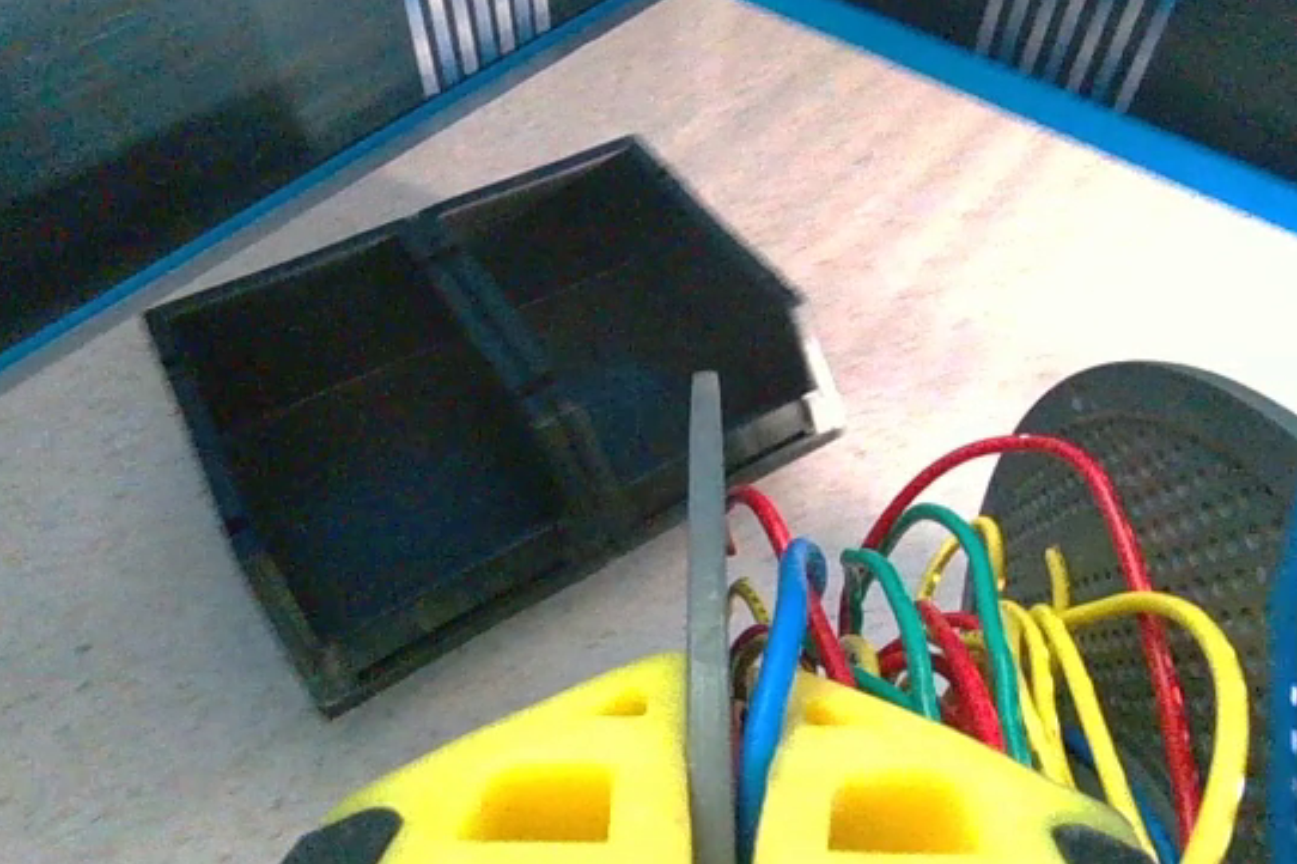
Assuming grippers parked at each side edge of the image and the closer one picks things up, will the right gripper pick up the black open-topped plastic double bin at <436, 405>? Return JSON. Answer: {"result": "no"}
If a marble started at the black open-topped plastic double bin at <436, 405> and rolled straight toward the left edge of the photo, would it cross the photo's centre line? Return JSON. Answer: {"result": "no"}
